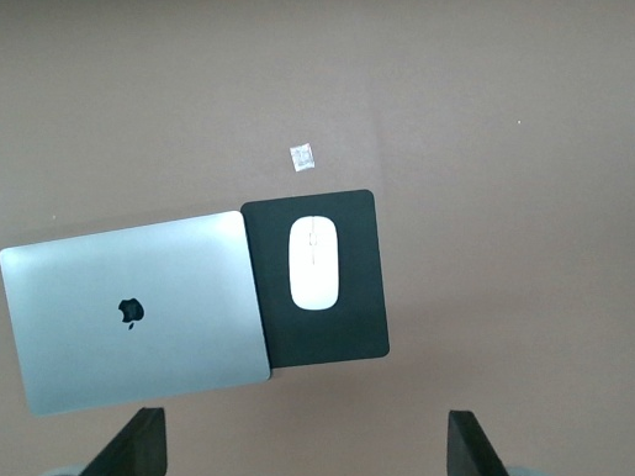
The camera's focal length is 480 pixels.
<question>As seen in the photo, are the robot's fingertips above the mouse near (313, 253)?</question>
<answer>No.</answer>
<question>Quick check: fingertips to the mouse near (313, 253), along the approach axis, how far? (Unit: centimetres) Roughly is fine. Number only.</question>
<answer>42</answer>
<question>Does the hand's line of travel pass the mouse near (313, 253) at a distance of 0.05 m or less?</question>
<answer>Yes.</answer>
